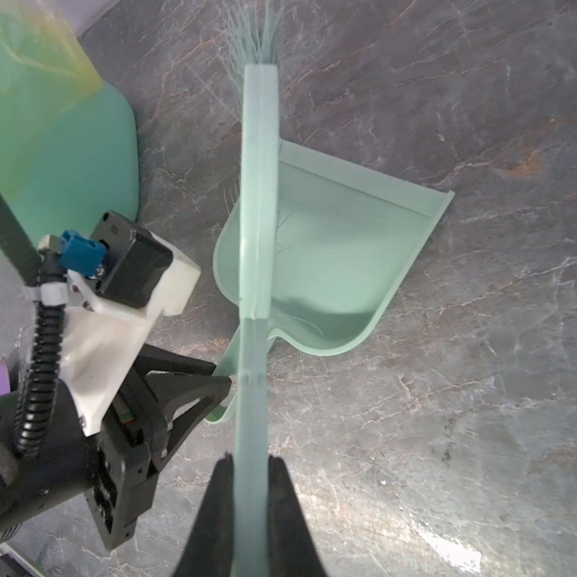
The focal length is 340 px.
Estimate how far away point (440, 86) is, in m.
0.220
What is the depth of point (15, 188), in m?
0.277
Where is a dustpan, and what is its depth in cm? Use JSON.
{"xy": [357, 219], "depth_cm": 23.9}
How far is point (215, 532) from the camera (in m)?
0.067
